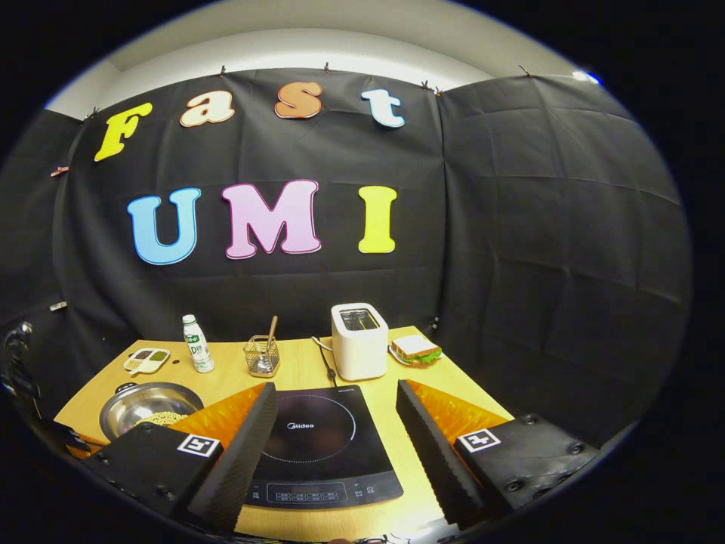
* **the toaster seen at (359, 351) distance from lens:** 55.6 centimetres
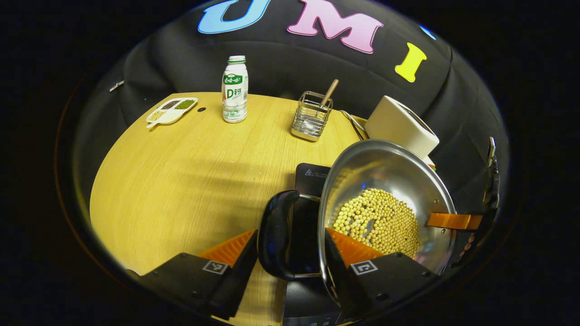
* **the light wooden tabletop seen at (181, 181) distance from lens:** 21.1 centimetres
